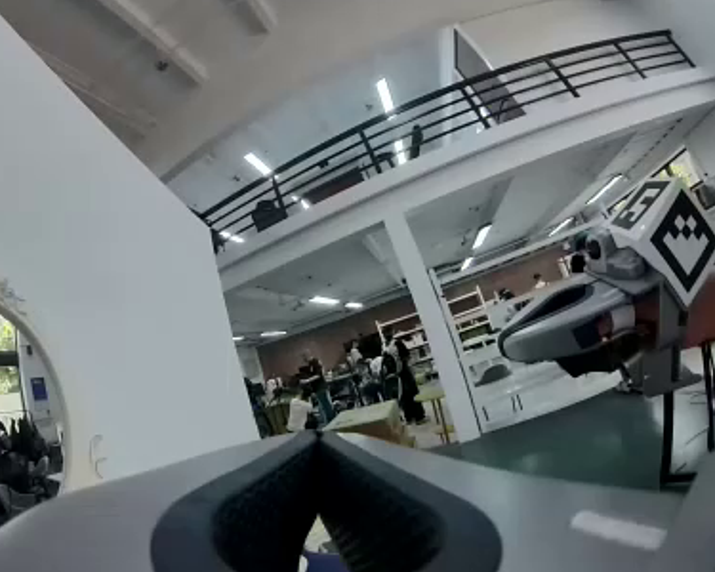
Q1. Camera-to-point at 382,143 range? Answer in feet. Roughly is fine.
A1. It's roughly 11ft from the lens.

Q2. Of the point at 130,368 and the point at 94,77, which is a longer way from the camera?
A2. The point at 94,77, it's more distant.

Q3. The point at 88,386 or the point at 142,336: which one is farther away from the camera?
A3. Farther: the point at 142,336

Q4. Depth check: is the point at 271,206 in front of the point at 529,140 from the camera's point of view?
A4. no

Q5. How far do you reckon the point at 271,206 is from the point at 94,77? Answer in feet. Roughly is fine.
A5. roughly 12ft

